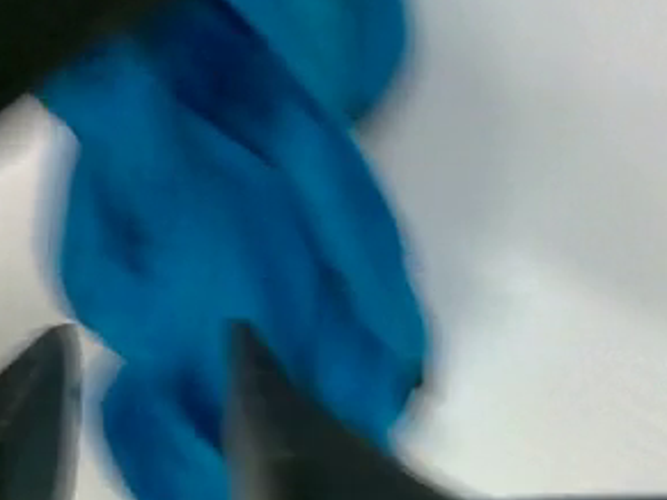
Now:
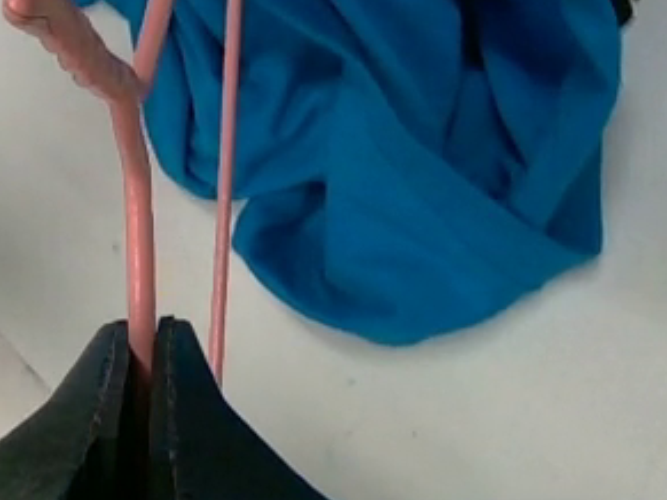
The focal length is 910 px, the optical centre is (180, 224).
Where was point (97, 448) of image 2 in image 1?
on the gripper
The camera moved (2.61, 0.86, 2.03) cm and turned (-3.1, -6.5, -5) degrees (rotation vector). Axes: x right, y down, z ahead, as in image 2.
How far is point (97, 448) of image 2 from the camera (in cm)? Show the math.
Match in image 1: it moves with the camera, so can't triangulate
Estimated depth ~ 9.3 cm
